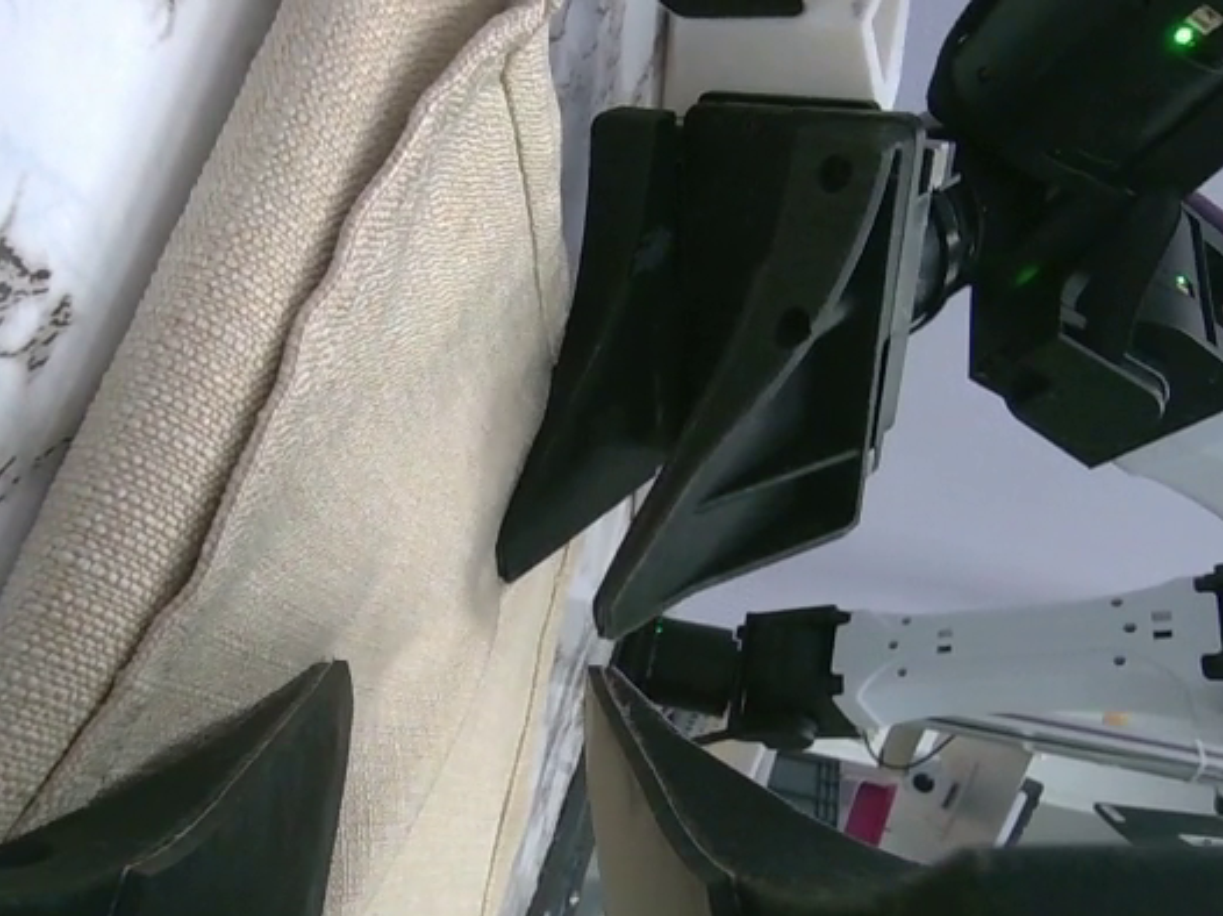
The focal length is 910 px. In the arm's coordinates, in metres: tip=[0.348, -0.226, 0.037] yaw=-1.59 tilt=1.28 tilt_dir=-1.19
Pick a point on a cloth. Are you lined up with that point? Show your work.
Cloth: at (275, 501)
Where the gripper would land if it went straight down: (341, 660)
Offset right in the image ≈ -0.021 m
Offset up in the image ≈ 0.039 m
Image right, in the arm's axes = (cos(yaw), sin(yaw)) = (cos(-1.59), sin(-1.59)) = (-0.019, -1.000)
Image up, in the arm's axes = (-sin(yaw), cos(yaw)) = (1.000, -0.019)
Move = offset right × image right + offset up × image up = -0.021 × (-0.019, -1.000) + 0.039 × (1.000, -0.019) = (0.039, 0.020) m
Target = tip + move = (0.348, -0.226) + (0.039, 0.020) = (0.387, -0.206) m
Length of the move = √(0.039² + 0.020²) = 0.044 m
Lined up (within 0.02 m)? 0.044 ≥ 0.02, so no
